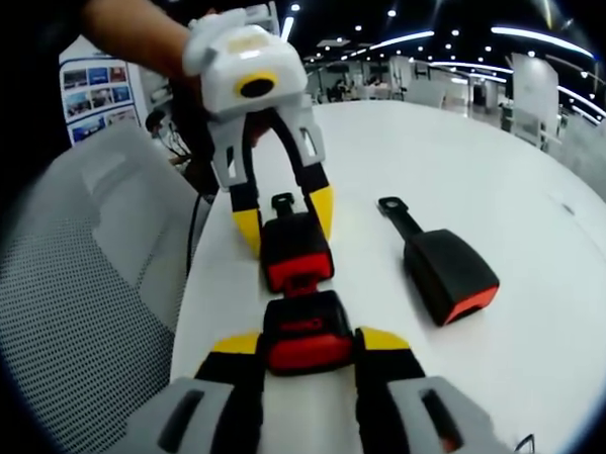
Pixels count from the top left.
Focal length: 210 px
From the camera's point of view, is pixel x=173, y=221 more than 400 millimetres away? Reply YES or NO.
NO
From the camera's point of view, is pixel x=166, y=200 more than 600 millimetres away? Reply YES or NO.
NO
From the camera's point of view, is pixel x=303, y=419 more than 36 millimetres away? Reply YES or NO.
YES
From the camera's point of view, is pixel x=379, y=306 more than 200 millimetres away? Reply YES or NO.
NO
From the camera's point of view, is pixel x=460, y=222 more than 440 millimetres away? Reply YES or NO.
NO
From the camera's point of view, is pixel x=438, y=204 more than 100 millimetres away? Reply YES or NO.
YES
